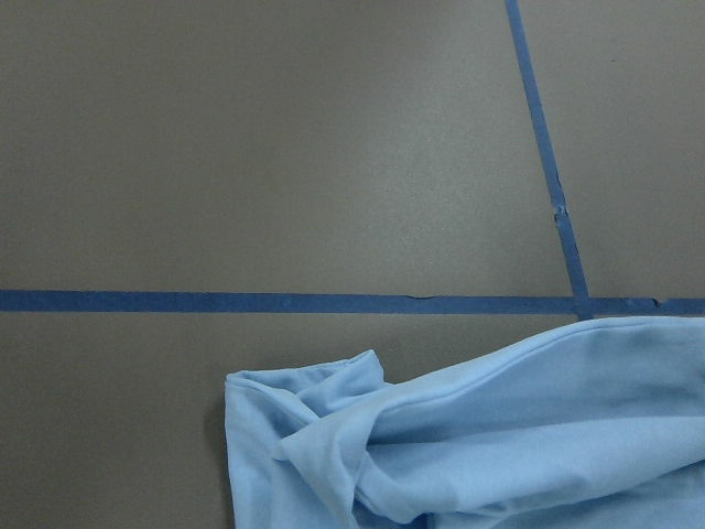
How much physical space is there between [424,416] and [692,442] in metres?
0.138

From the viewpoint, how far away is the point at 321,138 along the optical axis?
297 mm

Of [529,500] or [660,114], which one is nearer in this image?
[529,500]

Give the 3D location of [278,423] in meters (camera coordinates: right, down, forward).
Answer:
(-0.032, 0.067, 0.220)

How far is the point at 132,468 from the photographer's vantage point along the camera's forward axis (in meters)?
0.215

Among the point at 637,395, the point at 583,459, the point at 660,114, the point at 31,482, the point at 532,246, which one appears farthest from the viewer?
the point at 660,114

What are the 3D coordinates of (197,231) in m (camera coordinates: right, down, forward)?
(-0.079, -0.018, 0.261)

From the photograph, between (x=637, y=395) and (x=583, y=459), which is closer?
(x=583, y=459)

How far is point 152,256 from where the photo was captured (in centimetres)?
25.1

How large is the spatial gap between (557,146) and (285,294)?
204 millimetres

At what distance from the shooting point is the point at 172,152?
0.901 ft

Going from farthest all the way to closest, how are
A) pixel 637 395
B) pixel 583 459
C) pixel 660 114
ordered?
1. pixel 660 114
2. pixel 637 395
3. pixel 583 459

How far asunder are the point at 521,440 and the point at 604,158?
0.662 feet

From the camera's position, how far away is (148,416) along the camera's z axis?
0.734 feet

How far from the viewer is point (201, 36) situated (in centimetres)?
30.7

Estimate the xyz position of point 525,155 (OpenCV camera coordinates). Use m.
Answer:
(0.109, -0.070, 0.322)

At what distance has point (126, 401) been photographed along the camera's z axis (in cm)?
22.4

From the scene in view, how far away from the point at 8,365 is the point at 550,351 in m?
0.242

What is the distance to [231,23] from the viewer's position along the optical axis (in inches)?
12.44

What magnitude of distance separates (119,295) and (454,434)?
0.167m

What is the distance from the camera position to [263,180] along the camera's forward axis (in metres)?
0.279

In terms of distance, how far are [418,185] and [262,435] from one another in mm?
162
